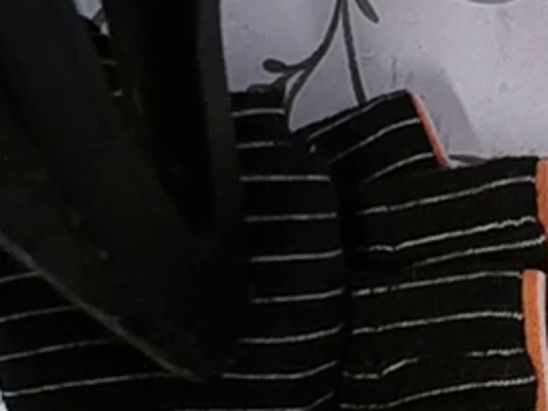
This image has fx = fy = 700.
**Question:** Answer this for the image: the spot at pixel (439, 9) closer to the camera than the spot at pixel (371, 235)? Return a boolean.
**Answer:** false

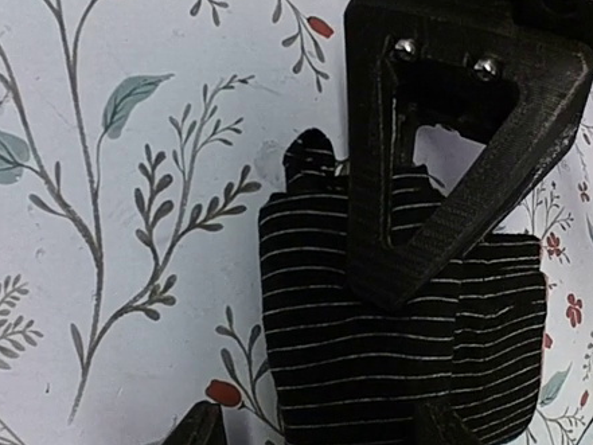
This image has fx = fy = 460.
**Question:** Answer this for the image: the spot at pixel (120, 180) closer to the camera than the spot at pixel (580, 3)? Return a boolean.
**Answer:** false

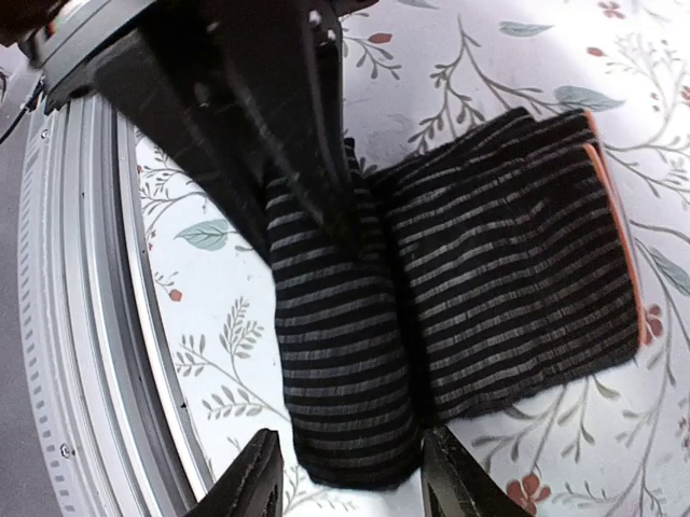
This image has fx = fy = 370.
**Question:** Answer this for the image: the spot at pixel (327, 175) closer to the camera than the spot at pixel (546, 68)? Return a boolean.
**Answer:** true

